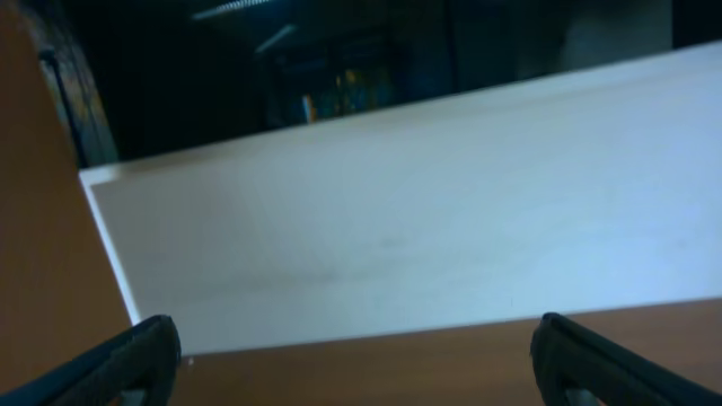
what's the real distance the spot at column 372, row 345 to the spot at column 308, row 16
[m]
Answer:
The distance is about 0.531 m.
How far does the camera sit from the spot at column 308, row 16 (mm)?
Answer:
Around 539 mm.
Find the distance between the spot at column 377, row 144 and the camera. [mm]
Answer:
Around 553 mm.
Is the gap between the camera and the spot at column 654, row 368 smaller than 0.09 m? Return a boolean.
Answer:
True
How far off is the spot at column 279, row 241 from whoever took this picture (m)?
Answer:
About 0.616 m from the camera.
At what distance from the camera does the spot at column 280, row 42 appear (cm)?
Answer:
Its depth is about 55.1 cm.
